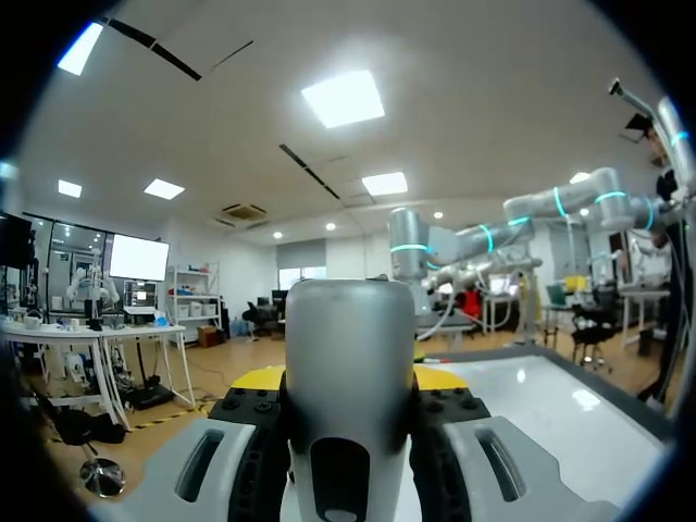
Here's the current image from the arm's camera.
> Distance from camera: which is greater, the spot at (472, 157) or the smooth grey cylindrical inspection probe seen at (349, 360)? Tell me briefly.
The spot at (472, 157), by depth.
> Measure the straight-line distance from the spot at (363, 91) to the smooth grey cylindrical inspection probe seen at (349, 360). Answer in m. Tell me briefly.
Around 2.0 meters, point to point.
> Checking: how far is the spot at (472, 157) from the spot at (310, 273) (m)? Tell me briefly.
~4.3 meters
> How far from the spot at (359, 126) is the spot at (288, 188) (m)? Tell me briefly.
I'd say 1.7 meters.
> What is the direct line distance between the spot at (513, 204) and the spot at (436, 258) (m)? Tell me briefly.
It's about 0.4 meters.
> Is the spot at (513, 204) at a shallower depth than the spot at (359, 126)?
yep
> In this photo, does the spot at (363, 91) lie less than 3 meters from the point the shot was taken from?
yep
